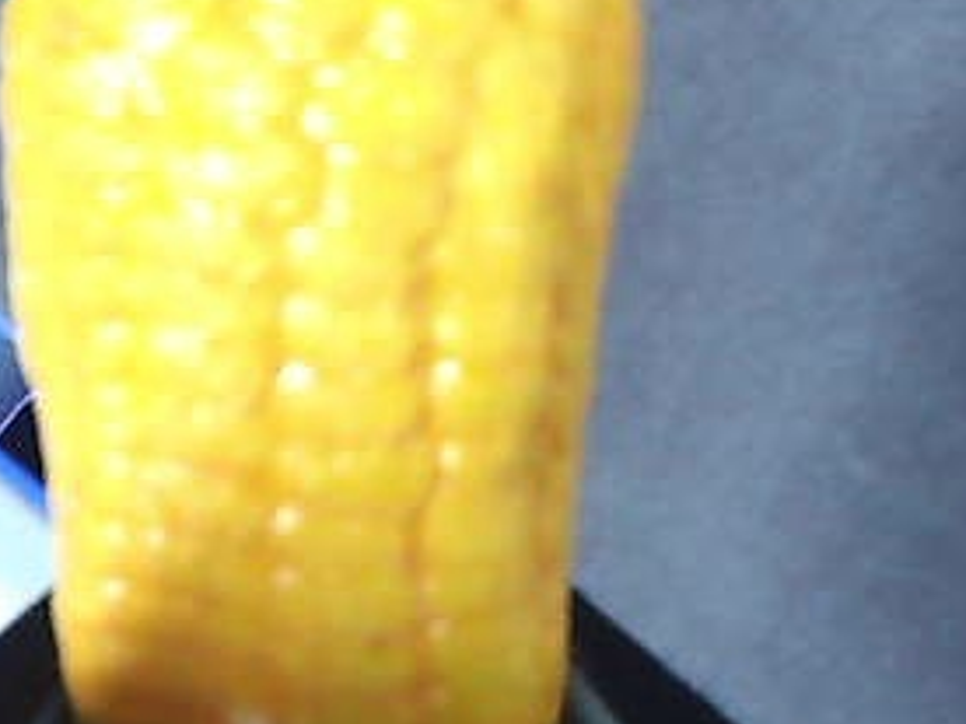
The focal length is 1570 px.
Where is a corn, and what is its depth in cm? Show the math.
Pixel: (323, 351)
Endpoints: (43, 426), (582, 426)
Apparent size = 582 - 43 = 539 px
Actual size ≈ 3.4 cm
Depth = focal length × actual size / apparent size = 1570 × 3.4 / 539 = 9.9 cm
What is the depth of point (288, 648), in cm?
9.5
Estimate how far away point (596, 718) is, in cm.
10.5
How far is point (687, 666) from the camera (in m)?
0.311
